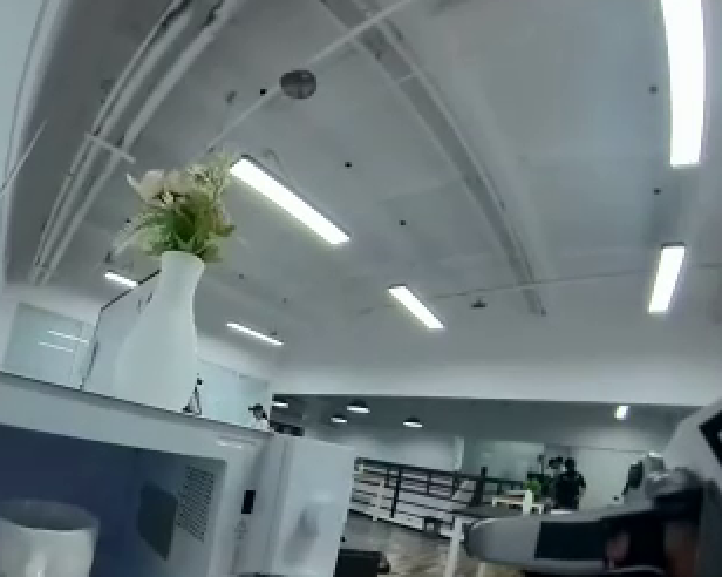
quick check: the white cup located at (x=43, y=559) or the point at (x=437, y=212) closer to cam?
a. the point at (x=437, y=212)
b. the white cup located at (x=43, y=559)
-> b. the white cup located at (x=43, y=559)
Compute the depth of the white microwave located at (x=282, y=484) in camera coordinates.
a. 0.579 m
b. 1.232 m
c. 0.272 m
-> c. 0.272 m
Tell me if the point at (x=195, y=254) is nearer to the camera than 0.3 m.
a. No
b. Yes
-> a. No
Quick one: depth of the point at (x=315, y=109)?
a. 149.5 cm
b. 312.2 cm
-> b. 312.2 cm
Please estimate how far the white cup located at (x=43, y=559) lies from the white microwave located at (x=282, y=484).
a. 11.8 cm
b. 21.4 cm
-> b. 21.4 cm
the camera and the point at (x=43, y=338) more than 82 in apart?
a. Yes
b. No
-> a. Yes
